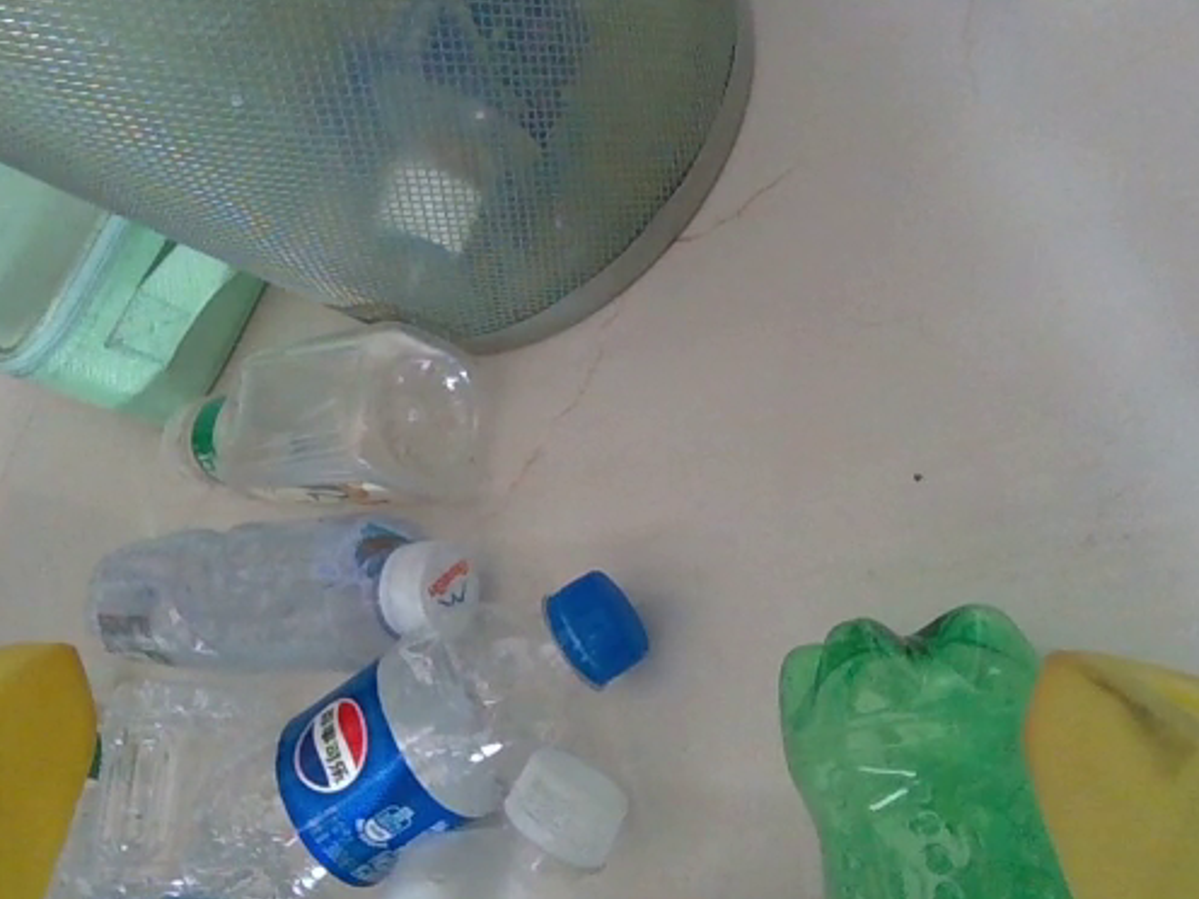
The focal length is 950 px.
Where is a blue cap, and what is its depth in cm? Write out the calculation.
Pixel: (591, 619)
Opposite edges: (569, 586), (625, 670)
Span in pixels = √((625 − 569)² + (670 − 586)²) = 101 px
Actual span ≈ 2.9 cm
Distance = focal length × actual span / span in pixels = 950 × 2.9 / 101 = 27.3 cm
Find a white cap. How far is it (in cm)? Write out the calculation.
Pixel: (564, 803)
Opposite edges: (517, 778), (617, 838)
Span in pixels = √((617 − 517)² + (838 − 778)²) = 117 px
Actual span ≈ 3.0 cm
Distance = focal length × actual span / span in pixels = 950 × 3.0 / 117 = 24.4 cm
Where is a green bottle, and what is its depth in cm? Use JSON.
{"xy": [902, 728], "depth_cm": 19.7}
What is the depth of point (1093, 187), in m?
0.267
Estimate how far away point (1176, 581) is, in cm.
22.3
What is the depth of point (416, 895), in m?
0.256
